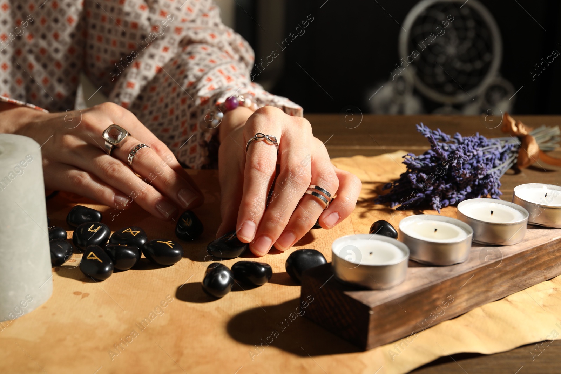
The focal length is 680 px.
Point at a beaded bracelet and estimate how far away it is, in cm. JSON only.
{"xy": [228, 107], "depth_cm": 51.8}
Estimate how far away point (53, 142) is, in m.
0.472
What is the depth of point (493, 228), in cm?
36.5
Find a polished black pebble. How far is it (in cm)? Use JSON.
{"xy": [227, 246], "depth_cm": 39.7}
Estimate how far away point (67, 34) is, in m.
0.612
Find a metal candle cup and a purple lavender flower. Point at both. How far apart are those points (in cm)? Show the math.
Metal candle cup: at (370, 260), depth: about 33.2 cm
Purple lavender flower: at (453, 170), depth: about 47.3 cm
Difference in the image plane: about 9.0 cm
Depth difference = 47.3 - 33.2 = 14.1 cm
Total distance = sqrt(difference in the image plane^2 + depth difference^2) = sqrt(9.0^2 + 14.1^2) = 16.7 cm
